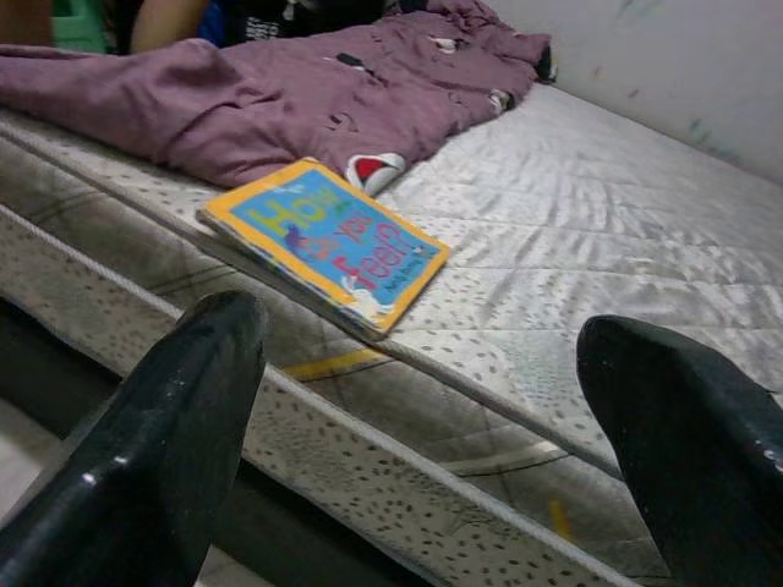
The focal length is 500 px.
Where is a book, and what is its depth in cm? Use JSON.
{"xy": [323, 243], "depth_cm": 43.7}
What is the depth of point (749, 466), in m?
0.06
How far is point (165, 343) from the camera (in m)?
0.07
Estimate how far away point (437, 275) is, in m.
0.49
